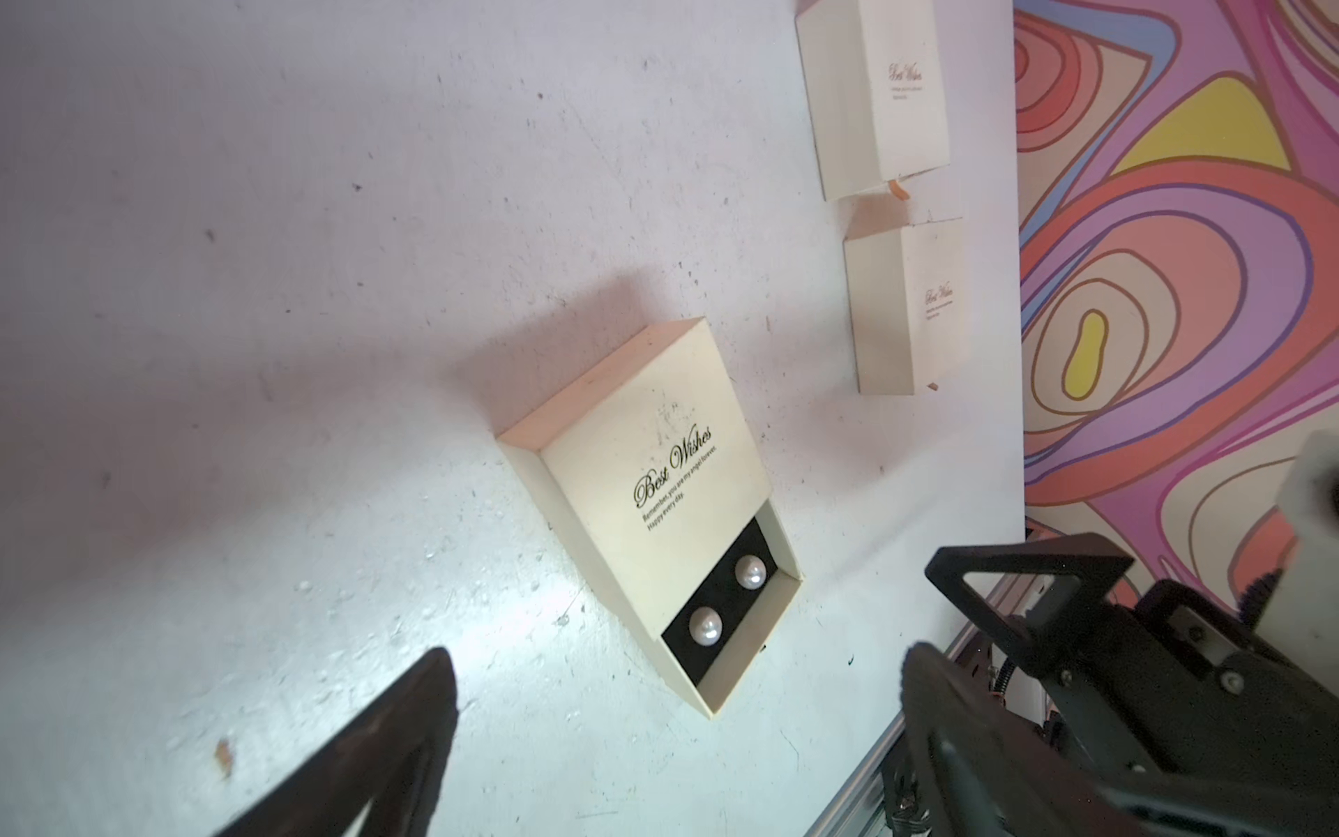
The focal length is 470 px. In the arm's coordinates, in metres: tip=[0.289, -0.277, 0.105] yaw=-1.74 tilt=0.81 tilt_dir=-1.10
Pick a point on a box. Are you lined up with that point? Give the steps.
Box: pixel (867, 42)
Going straight down, the gripper lands at: (504, 560)
Gap right in the picture ≈ 0.170 m
Gap up in the picture ≈ 0.221 m
Picture right, in the arm's axes = (cos(yaw), sin(yaw)) = (cos(-1.74), sin(-1.74)) = (-0.168, -0.986)
Picture up, in the arm's axes = (-sin(yaw), cos(yaw)) = (0.986, -0.168)
Move = gap right × picture right + gap up × picture up = 0.170 × (-0.168, -0.986) + 0.221 × (0.986, -0.168) = (0.189, -0.205) m
New position = tip + move = (0.289, -0.277) + (0.189, -0.205) = (0.478, -0.482) m
Length of the move = √(0.189² + (-0.205)²) = 0.279 m
Lined up (within 0.02 m)? 0.279 ≥ 0.02, so no
